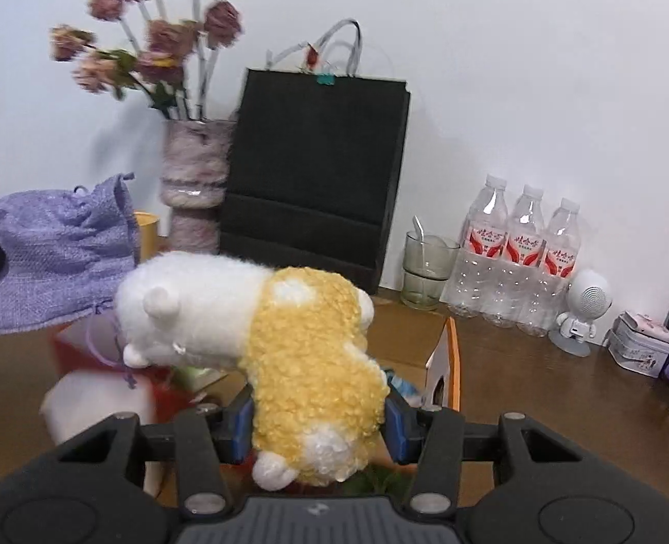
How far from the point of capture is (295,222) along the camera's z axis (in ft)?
1.836

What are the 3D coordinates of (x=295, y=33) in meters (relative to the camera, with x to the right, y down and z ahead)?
(-0.064, -0.422, 0.580)

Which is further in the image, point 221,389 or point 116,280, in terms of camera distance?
point 221,389

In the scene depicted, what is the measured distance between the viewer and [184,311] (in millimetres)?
142

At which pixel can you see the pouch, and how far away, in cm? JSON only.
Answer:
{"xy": [40, 269], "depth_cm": 15.2}

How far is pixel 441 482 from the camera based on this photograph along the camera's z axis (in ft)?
0.199

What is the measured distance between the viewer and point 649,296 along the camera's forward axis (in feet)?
1.731

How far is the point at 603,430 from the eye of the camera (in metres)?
0.347

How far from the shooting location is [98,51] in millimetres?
439

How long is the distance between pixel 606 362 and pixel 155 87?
886 mm

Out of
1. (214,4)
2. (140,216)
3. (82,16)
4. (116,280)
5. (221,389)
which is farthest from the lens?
(82,16)

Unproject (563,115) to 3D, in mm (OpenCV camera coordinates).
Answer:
(369, -258, 500)

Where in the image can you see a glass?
(427,264)

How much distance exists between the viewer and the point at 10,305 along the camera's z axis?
0.138 m

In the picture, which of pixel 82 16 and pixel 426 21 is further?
pixel 82 16

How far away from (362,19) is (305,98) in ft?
0.657

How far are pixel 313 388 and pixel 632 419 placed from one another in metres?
0.506

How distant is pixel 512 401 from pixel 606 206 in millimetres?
383

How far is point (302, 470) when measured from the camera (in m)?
0.112
